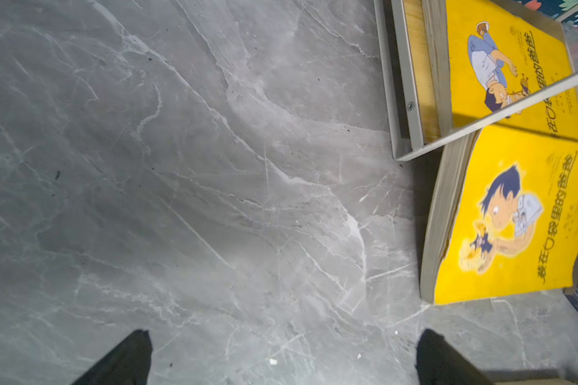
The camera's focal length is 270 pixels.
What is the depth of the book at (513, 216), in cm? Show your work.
Physical size ≈ 14.2 cm
Edges: (494, 296), (533, 132)
Apparent size = √((533 - 494)² + (296 - 132)²) = 169 px
Depth = focal length · physical size / apparent size = 270 · 14.2 / 169 = 22.7 cm
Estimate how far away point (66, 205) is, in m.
0.16
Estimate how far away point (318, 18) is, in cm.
26.7
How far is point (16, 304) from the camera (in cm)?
14.6
